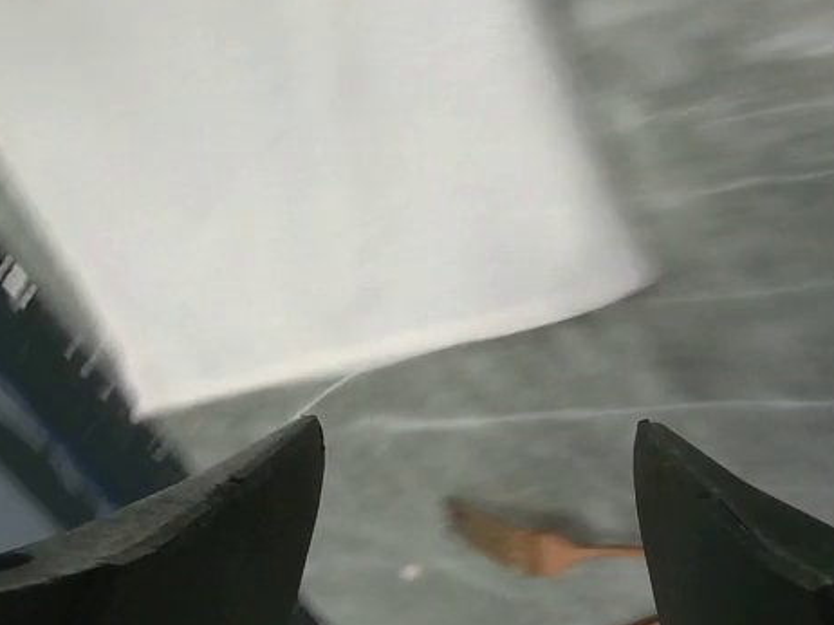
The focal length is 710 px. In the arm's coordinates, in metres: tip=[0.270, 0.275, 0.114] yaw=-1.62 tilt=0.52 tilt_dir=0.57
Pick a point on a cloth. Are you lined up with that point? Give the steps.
Cloth: at (295, 147)
Spot straight below the gripper: (583, 275)
Error right in the image ≈ -0.103 m
Error up in the image ≈ 0.036 m
Image right, in the arm's axes = (cos(yaw), sin(yaw)) = (cos(-1.62), sin(-1.62)) = (-0.049, -0.999)
Image up, in the arm's axes = (-sin(yaw), cos(yaw)) = (0.999, -0.049)
Move = error right × image right + error up × image up = -0.103 × (-0.049, -0.999) + 0.036 × (0.999, -0.049) = (0.041, 0.101) m
New position = tip + move = (0.270, 0.275) + (0.041, 0.101) = (0.311, 0.376) m
Length of the move = √(0.041² + 0.101²) = 0.109 m
Lined up (within 0.02 m)? 0.109 ≥ 0.02, so no
